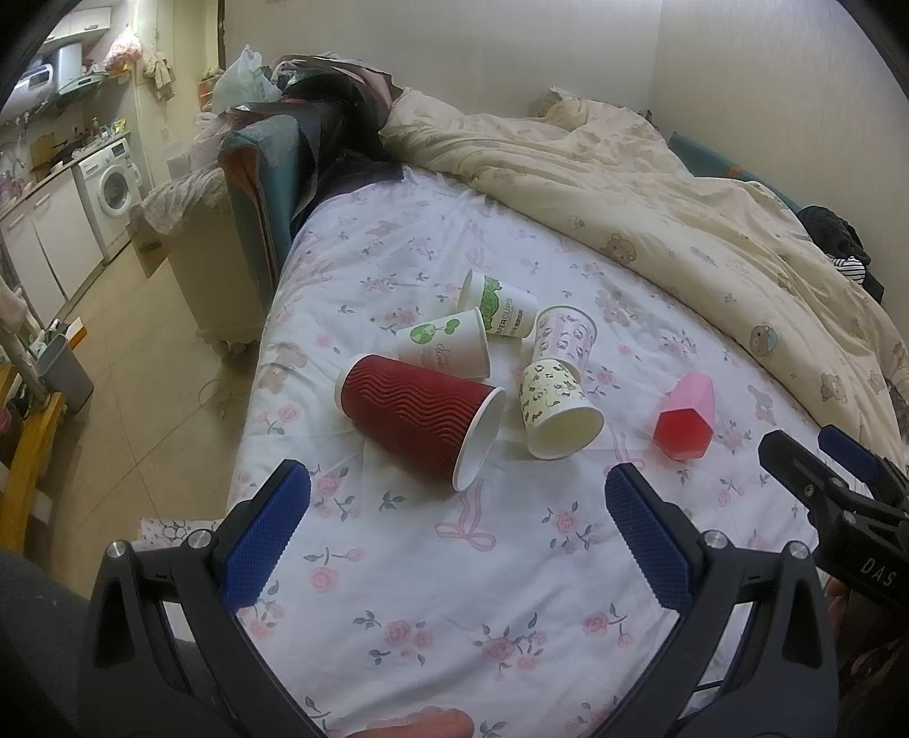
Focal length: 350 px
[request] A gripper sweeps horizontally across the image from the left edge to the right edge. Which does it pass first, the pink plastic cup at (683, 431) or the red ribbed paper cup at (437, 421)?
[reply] The red ribbed paper cup.
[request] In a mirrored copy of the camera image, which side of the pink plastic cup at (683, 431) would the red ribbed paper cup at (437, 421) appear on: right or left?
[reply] Right.
